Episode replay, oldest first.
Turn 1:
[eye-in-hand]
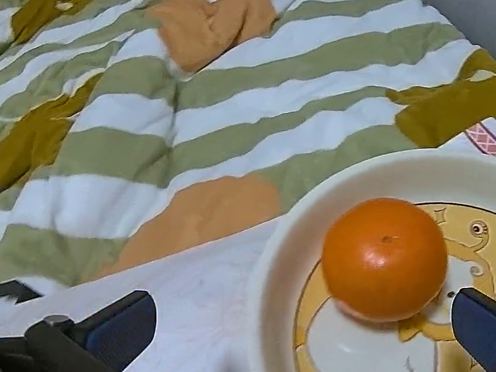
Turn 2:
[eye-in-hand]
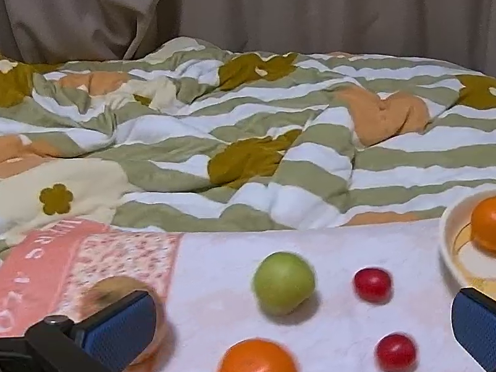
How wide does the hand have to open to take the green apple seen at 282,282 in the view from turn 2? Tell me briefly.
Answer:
Roughly 5.4 cm.
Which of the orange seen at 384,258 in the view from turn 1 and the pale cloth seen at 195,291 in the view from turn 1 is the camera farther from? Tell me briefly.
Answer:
The pale cloth, I'd say.
